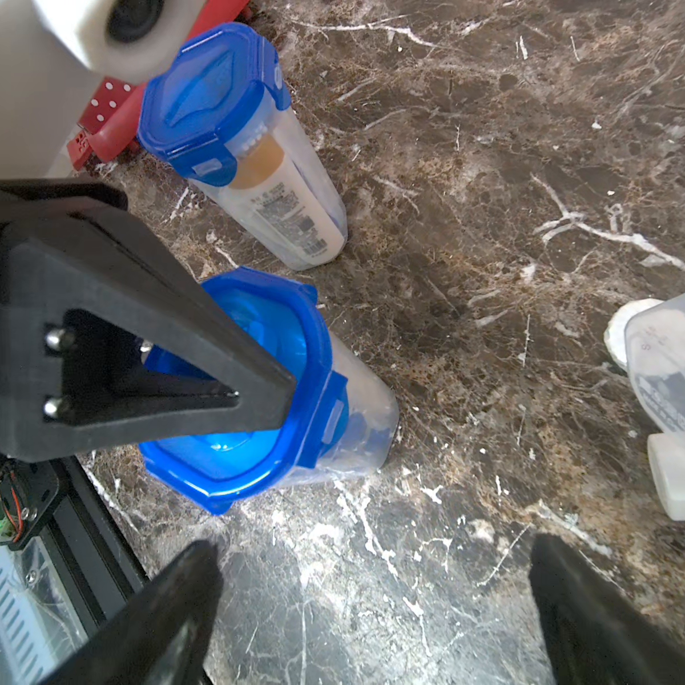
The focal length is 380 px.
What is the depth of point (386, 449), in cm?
25.6
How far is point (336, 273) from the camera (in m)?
0.326
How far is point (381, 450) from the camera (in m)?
0.248
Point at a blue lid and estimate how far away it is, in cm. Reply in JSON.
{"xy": [202, 101], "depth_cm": 21.0}
